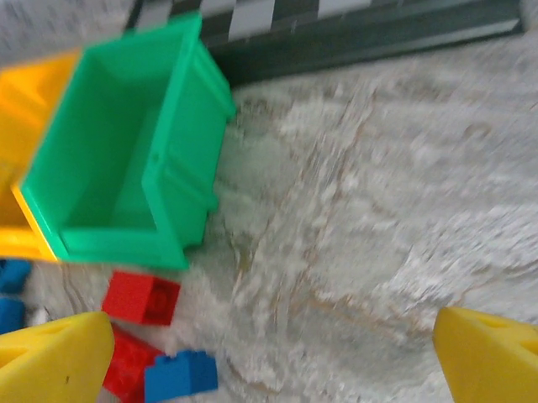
<question>Which side of the image, left or right, is farther from the yellow bin located at <32, 87>?</question>
<answer>right</answer>
<question>Which side of centre would the yellow bin located at <32, 87> appear on in a copy of this photo wrongly mirrored left-to-right twice, right or left?</question>
<answer>left</answer>
